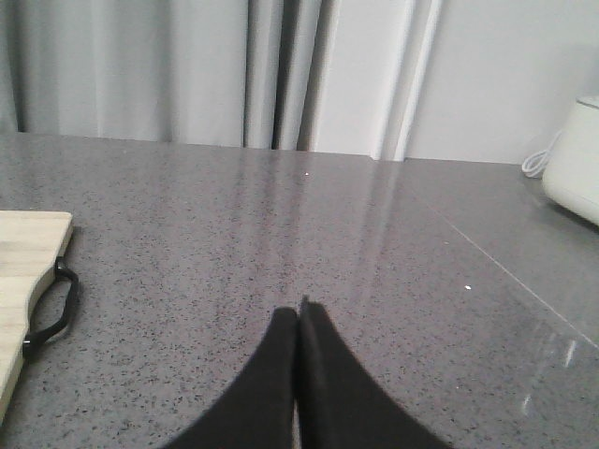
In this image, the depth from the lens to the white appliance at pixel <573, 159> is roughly 66 centimeters.
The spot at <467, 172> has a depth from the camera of 84 centimeters.
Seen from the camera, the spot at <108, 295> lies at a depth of 38 centimeters.
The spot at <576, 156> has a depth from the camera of 66 centimeters.
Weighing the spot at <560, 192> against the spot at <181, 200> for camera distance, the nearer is the spot at <181, 200>.
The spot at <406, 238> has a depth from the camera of 55 centimeters.
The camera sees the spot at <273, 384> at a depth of 8 centimeters.
